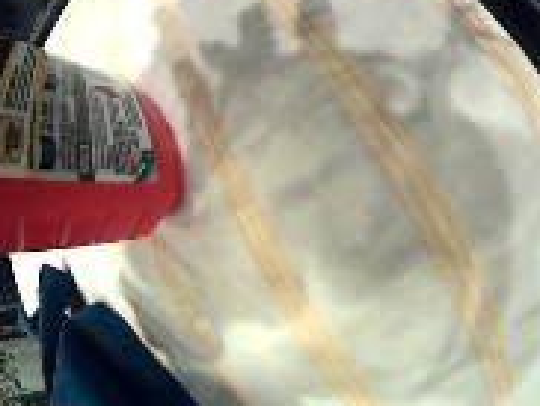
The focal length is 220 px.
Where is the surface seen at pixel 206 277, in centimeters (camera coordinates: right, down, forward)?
(-3.2, 3.8, 11.0)

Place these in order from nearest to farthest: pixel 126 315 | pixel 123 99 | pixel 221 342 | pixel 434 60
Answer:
pixel 434 60
pixel 123 99
pixel 221 342
pixel 126 315

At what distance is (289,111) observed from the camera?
8.6 centimetres

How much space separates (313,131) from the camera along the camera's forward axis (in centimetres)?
8.3

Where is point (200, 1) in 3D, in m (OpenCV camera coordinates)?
(-0.050, -0.127, 0.104)

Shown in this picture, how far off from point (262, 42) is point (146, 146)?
72 mm

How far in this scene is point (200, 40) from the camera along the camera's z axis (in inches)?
4.10

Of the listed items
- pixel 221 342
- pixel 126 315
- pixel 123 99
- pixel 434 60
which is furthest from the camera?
pixel 126 315

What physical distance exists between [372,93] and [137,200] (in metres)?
0.101

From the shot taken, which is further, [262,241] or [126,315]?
[126,315]

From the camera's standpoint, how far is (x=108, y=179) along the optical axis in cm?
6.7

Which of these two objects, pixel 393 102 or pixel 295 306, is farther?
pixel 295 306

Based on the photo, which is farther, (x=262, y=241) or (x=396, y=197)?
(x=262, y=241)

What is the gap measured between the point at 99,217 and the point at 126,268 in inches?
3.59

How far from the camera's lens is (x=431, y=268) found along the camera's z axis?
2.76 inches

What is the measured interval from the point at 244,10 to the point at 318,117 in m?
0.078

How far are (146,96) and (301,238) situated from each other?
115mm

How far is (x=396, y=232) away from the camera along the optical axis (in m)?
0.074

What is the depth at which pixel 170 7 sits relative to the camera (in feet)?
0.380

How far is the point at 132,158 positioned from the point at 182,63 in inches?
2.81

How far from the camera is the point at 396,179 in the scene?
0.073m

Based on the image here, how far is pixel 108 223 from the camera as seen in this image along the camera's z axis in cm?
7.5

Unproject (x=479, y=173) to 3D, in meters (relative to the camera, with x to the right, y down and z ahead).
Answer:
(0.075, -0.007, 0.060)
